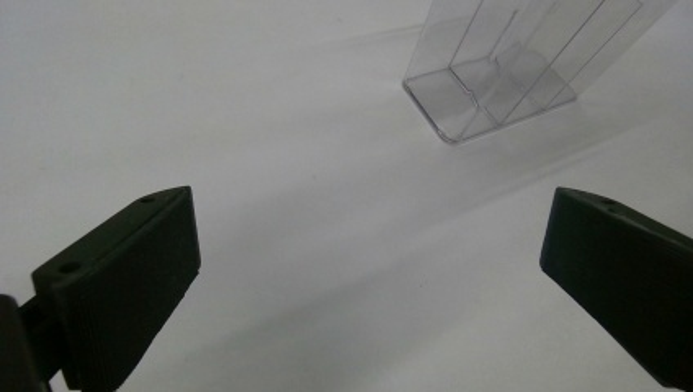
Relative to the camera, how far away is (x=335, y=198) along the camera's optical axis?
0.192 metres

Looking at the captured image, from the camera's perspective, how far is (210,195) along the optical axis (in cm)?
18.1

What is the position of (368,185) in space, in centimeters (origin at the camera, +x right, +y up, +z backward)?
(1.2, 0.6, -19.8)

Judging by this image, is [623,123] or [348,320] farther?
[623,123]

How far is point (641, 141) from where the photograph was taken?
0.820 feet

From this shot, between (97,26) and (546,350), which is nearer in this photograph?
(546,350)

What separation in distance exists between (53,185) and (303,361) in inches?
5.78

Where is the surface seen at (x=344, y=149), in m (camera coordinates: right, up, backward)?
(-0.002, 0.027, -0.208)

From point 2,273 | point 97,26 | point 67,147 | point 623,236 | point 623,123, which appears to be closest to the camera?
point 623,236

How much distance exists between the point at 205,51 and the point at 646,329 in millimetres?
251

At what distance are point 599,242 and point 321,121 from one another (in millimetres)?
165

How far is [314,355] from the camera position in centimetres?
15.3

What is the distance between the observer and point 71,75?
20.4 cm

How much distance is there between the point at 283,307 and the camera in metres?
0.160

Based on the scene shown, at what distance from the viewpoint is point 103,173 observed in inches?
7.01

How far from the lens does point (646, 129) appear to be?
10.12 inches

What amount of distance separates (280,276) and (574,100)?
9.66 inches

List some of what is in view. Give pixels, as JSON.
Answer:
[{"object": "clear rack", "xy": [497, 74]}]
